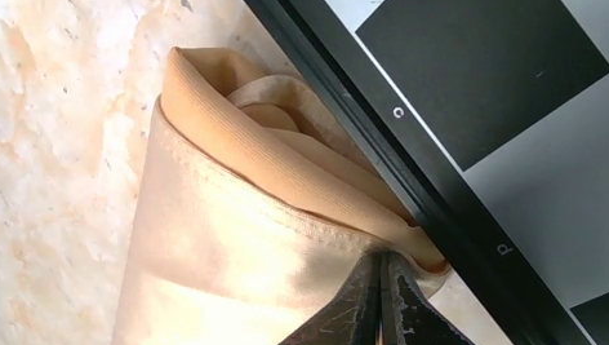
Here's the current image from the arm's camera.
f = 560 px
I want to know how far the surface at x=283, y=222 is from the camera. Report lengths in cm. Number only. 14.4
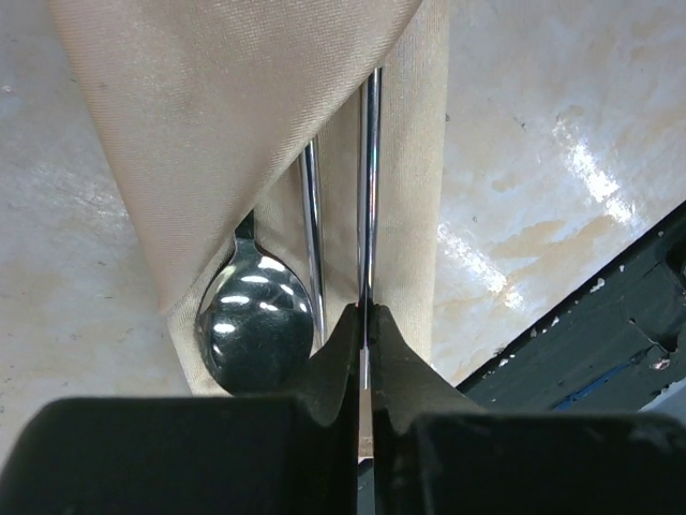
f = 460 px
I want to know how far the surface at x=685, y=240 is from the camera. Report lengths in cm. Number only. 18.7
